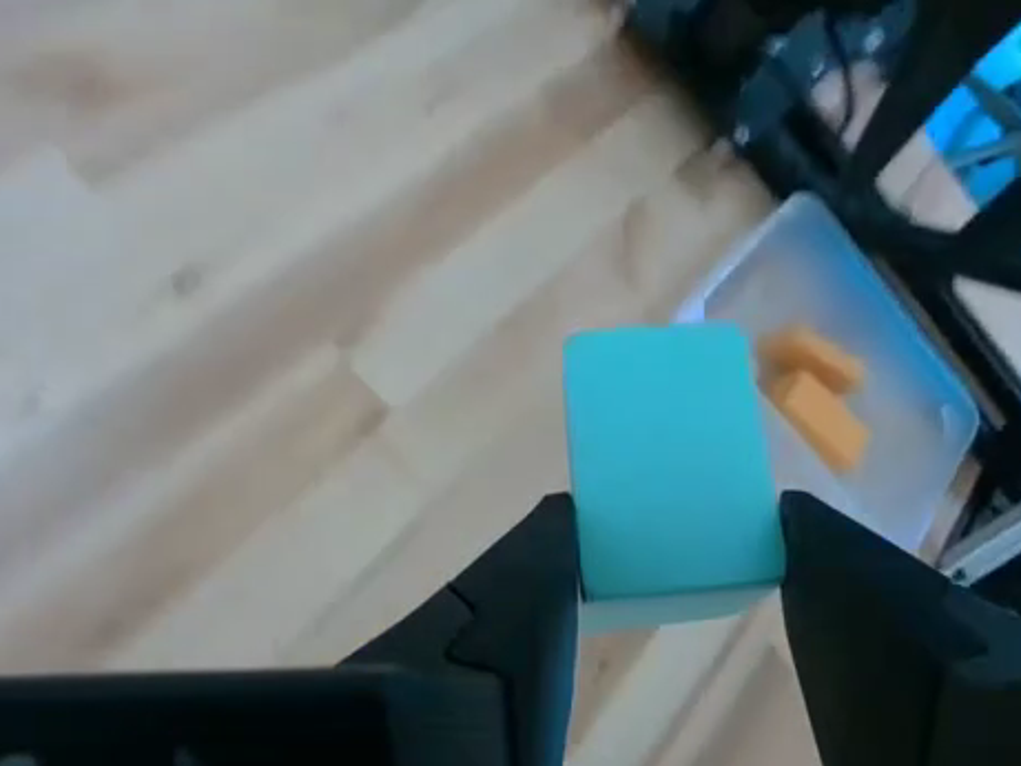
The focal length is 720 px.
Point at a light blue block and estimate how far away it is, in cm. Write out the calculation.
Pixel: (669, 461)
Endpoints: (571, 482), (767, 463)
Size in pixels = √((767 − 571)² + (482 − 463)²) = 197 px
Real size ≈ 2.9 cm
Depth = focal length × real size / size in pixels = 720 × 2.9 / 197 = 10.6 cm
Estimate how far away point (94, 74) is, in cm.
31.2
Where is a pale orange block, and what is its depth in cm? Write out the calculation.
Pixel: (798, 350)
Endpoints: (762, 337), (864, 374)
Size in pixels = √((864 − 762)² + (374 − 337)²) = 109 px
Real size ≈ 6.8 cm
Depth = focal length × real size / size in pixels = 720 × 6.8 / 109 = 44.9 cm
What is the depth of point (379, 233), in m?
0.357
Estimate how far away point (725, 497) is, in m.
0.103
